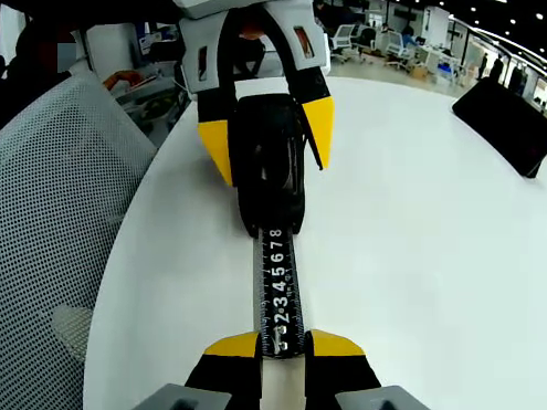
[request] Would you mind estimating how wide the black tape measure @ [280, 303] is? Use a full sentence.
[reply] The black tape measure @ [280, 303] is approximately 23 mm in width.
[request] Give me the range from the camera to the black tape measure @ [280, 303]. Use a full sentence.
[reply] The estimated depth of the black tape measure @ [280, 303] from the camera is 128 mm.
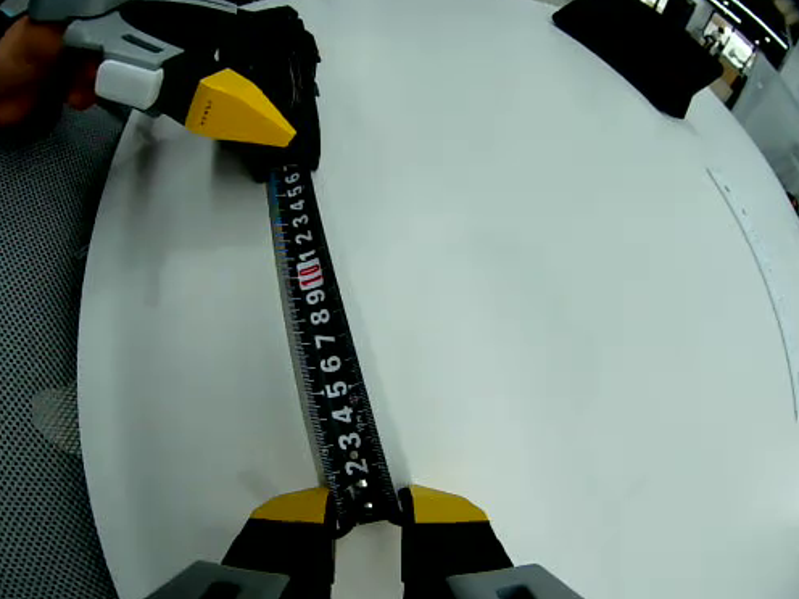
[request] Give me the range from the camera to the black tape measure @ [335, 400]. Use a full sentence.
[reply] The estimated depth of the black tape measure @ [335, 400] from the camera is 118 mm.
